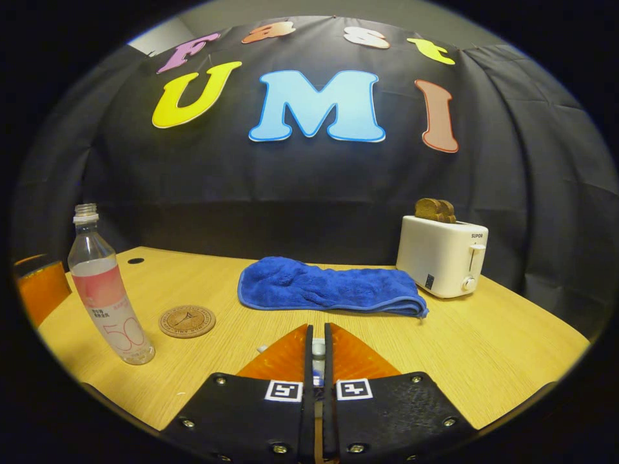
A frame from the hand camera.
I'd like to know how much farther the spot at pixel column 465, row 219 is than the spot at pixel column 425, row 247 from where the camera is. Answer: Close to 0.163 meters.
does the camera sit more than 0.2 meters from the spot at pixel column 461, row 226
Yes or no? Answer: yes
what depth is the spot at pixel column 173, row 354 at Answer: Estimated at 0.162 meters.
